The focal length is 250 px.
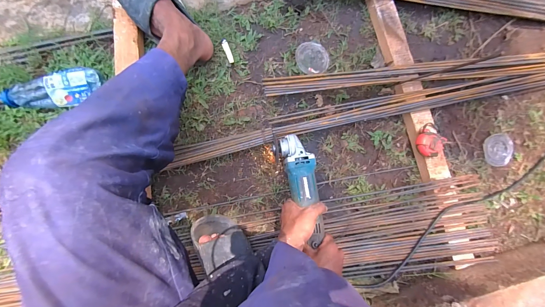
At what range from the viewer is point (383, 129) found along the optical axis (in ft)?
2.159

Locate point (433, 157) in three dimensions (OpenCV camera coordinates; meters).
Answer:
(0.401, 0.010, 0.620)

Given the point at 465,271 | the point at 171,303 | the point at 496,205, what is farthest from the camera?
the point at 496,205

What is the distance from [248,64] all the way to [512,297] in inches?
30.71

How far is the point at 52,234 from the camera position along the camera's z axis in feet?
0.768

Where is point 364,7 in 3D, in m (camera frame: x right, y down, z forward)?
(0.255, -0.405, 0.691)

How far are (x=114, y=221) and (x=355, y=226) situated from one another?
0.515 metres

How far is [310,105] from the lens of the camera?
64.6 centimetres

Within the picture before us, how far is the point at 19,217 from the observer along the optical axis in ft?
0.758

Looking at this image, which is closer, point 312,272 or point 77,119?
point 312,272

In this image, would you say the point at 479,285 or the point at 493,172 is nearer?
the point at 479,285

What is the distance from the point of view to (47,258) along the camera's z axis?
0.237m

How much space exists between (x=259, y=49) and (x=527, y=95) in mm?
782

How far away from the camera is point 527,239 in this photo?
0.665 m

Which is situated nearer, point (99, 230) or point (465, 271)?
point (99, 230)

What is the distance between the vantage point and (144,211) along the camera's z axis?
0.312 meters

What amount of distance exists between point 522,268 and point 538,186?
260 millimetres

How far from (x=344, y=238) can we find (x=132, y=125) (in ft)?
1.666

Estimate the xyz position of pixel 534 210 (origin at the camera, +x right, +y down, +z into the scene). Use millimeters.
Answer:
(713, 155, 678)

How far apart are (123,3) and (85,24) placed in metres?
0.155

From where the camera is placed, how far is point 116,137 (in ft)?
0.996

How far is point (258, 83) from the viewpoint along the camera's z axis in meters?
0.642

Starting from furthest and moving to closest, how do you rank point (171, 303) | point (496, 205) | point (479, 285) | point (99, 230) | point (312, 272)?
1. point (496, 205)
2. point (479, 285)
3. point (171, 303)
4. point (99, 230)
5. point (312, 272)
